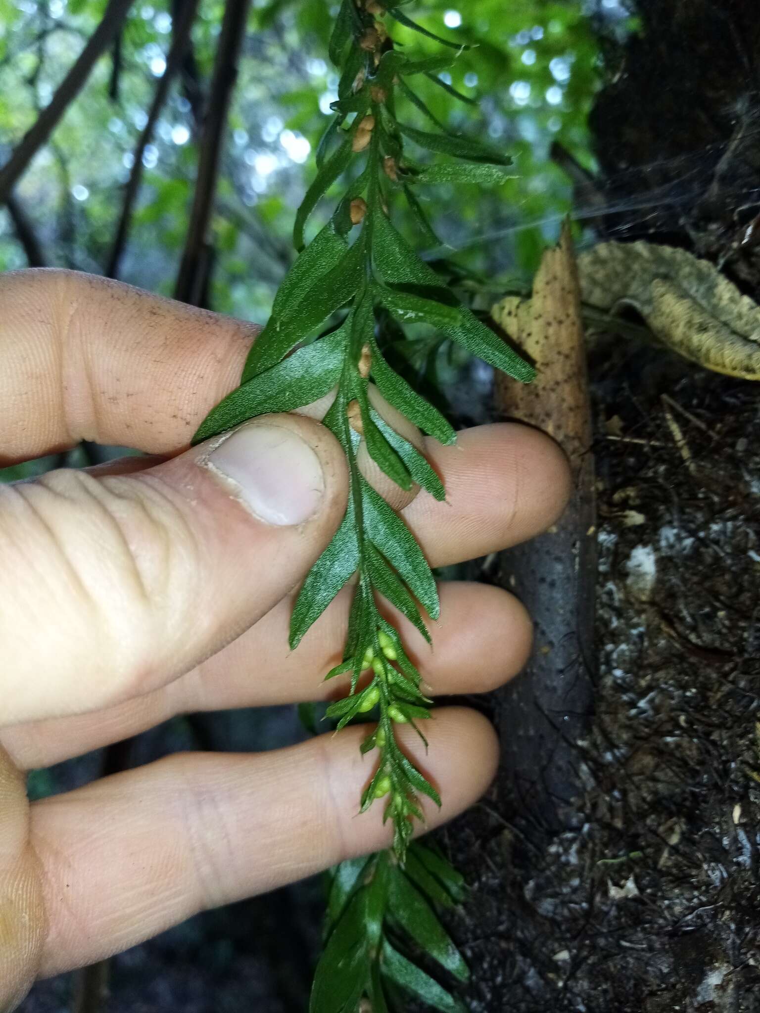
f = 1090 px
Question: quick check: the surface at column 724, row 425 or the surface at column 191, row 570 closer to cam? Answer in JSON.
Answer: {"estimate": "surface at column 191, row 570"}

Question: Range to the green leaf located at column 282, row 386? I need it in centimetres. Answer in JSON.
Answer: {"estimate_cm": 13.5}

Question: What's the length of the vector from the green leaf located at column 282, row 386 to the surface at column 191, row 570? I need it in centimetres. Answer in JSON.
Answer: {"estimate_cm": 2.5}

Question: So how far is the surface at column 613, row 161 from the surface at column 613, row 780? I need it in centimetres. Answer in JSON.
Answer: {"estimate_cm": 10.5}

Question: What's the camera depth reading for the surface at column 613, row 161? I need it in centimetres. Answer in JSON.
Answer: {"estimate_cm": 18.9}

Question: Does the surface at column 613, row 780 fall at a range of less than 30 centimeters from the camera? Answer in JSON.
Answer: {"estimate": true}

